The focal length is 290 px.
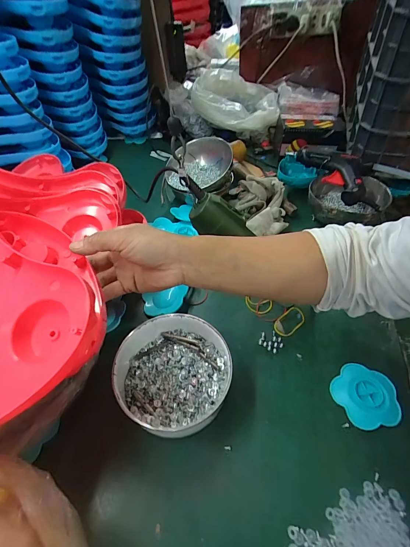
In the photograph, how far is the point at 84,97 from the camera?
0.639 meters

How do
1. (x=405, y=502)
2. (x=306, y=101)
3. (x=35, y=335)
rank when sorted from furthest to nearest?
(x=306, y=101) → (x=405, y=502) → (x=35, y=335)

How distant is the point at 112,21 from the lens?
0.532 meters

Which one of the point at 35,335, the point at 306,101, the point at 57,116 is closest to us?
the point at 35,335

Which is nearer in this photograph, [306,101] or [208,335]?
[208,335]

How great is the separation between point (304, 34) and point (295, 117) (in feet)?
0.609

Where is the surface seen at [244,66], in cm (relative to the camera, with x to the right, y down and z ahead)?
(10.2, -53.1, 75.6)

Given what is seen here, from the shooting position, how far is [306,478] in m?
0.320

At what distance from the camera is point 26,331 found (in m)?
0.259

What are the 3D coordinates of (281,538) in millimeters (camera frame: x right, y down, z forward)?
(75, 259, 288)

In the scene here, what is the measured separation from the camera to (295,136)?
0.660m

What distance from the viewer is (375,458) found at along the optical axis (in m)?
0.327

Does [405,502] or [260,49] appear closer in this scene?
[405,502]

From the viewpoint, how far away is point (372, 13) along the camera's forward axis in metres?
0.703

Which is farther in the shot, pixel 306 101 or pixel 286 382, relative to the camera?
pixel 306 101

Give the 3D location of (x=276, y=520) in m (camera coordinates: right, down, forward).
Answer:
(0.072, 0.249, 0.297)

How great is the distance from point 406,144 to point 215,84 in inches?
17.94

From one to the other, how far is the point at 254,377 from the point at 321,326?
0.134 meters

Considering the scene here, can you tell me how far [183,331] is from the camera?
42.3 cm

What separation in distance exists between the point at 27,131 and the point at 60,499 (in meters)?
0.582

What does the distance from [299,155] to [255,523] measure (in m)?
0.596

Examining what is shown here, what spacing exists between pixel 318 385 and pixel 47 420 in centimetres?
33.7

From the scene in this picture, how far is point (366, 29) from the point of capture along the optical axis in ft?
2.416
